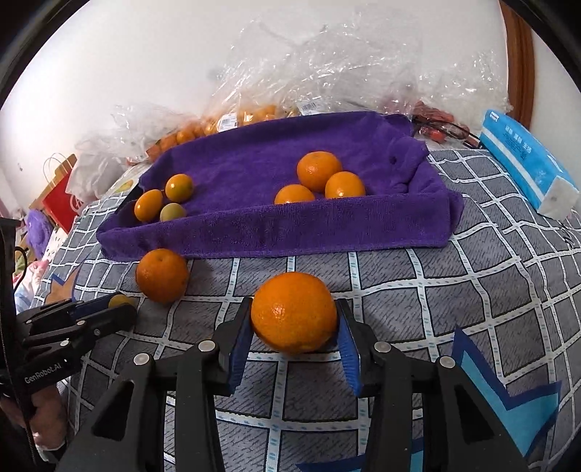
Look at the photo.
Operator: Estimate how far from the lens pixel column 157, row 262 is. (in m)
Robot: 0.135 meters, roughly.
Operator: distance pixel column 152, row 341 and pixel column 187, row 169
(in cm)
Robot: About 25.6 centimeters.
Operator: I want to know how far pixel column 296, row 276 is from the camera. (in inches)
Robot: Somewhere near 4.2 inches.
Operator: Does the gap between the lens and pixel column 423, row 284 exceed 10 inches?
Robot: No.
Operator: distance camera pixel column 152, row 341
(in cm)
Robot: Depth: 12.5 centimeters.
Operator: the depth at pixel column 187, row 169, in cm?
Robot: It's about 29.2 centimeters away.
